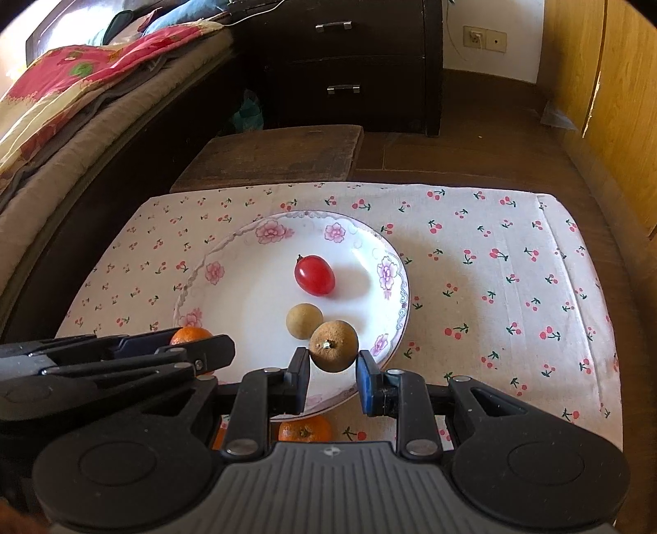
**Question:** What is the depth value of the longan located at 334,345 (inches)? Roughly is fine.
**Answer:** About 5 inches from the camera.

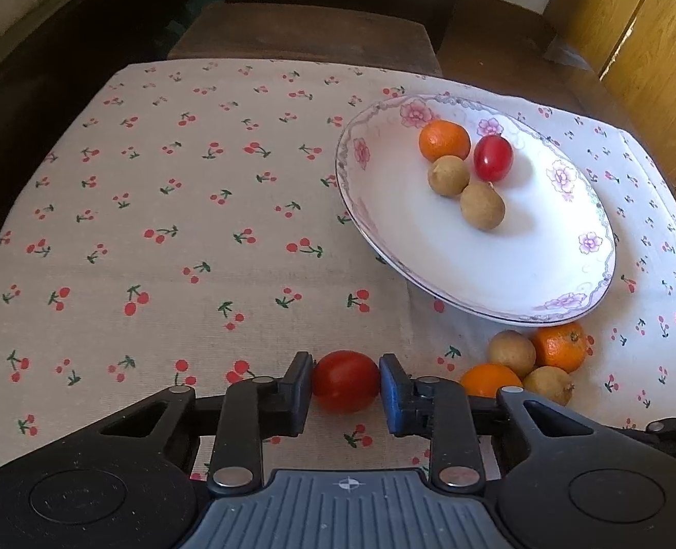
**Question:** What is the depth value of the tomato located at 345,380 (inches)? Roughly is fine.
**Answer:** About 5 inches from the camera.

